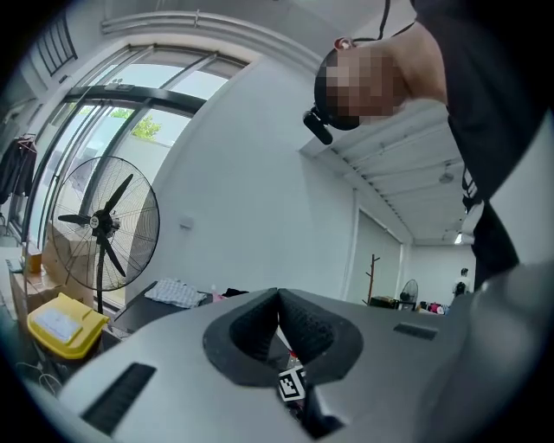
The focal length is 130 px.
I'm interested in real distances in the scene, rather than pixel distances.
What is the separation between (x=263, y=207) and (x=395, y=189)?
288.6 centimetres

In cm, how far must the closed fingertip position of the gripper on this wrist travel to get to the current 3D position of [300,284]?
170.7

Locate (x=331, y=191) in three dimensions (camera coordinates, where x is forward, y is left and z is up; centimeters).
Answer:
(202.7, -89.0, 49.1)

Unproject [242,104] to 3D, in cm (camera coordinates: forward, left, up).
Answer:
(147.6, 50.3, 169.4)

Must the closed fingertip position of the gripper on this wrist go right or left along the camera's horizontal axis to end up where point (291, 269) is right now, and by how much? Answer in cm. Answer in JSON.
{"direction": "right", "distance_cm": 16.0}

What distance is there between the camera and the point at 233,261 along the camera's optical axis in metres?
1.262

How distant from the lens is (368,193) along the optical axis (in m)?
2.475

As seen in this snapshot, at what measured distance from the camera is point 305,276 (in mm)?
1644

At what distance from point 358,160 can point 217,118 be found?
2.291 meters

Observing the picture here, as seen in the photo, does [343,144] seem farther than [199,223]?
Yes

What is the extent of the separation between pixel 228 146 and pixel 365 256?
335.3cm

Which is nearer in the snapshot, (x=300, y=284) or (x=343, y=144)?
(x=300, y=284)

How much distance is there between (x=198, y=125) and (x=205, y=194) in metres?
0.889

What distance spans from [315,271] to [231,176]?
64.03 inches

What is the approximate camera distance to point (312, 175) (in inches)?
73.19

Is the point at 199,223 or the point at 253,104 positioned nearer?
the point at 199,223

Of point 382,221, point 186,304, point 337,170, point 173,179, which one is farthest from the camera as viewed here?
point 382,221

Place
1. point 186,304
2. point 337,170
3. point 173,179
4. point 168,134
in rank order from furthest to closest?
point 337,170, point 168,134, point 173,179, point 186,304

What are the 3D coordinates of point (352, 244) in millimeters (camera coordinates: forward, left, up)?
(2137, -1343, -413)

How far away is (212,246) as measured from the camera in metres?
1.190

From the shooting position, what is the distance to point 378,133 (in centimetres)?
135.5

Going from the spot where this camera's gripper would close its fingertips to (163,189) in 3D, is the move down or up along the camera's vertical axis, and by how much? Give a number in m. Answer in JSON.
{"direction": "up", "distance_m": 0.361}

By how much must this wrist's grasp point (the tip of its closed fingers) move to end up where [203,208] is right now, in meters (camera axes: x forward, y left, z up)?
(1.074, 0.735, 0.177)

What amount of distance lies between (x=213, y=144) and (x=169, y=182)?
2.099 feet

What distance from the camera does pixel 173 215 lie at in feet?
3.437

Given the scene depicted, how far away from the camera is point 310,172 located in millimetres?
1850

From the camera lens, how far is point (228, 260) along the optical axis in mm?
1245
